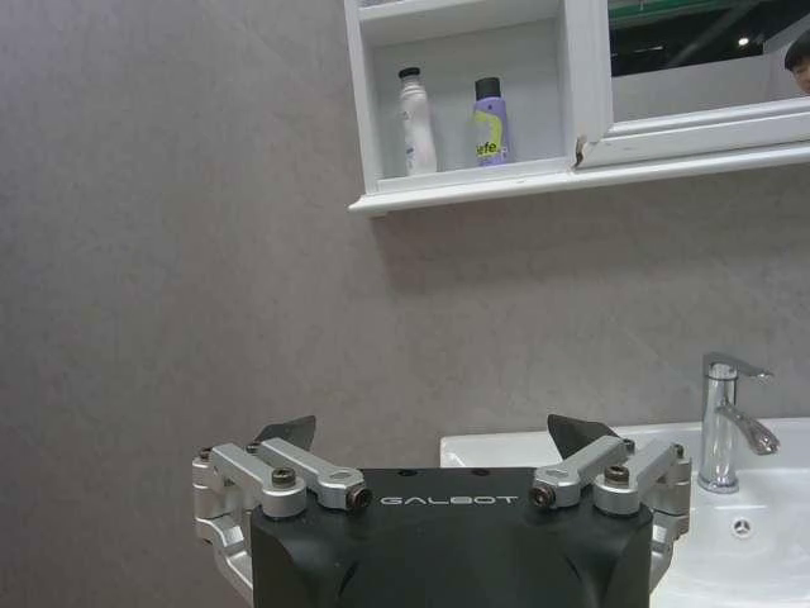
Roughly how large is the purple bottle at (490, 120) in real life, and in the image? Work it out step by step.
True size ≈ 11.7 cm
Endpoints: (487, 77), (494, 165)
Apparent size = √((494 - 487)² + (165 - 77)²) = 88 px
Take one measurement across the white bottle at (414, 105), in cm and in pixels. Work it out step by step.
True size ≈ 14.4 cm
Endpoints: (410, 67), (423, 173)
Apparent size = √((423 - 410)² + (173 - 67)²) = 107 px
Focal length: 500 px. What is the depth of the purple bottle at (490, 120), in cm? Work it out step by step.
Depth = focal length · true size / apparent size = 500 · 11.7 / 88 = 66.5 cm
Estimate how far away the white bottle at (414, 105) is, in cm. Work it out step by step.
Depth = focal length · true size / apparent size = 500 · 14.4 / 107 = 67.3 cm
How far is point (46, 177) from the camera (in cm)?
85.4
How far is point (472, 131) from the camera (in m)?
0.74
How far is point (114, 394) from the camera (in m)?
0.90
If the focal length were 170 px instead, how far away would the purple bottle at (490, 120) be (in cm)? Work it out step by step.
Depth = focal length · true size / apparent size = 170 · 11.7 / 88 = 22.6 cm
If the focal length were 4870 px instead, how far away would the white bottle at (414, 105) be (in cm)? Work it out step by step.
Depth = focal length · true size / apparent size = 4870 · 14.4 / 107 = 655.4 cm
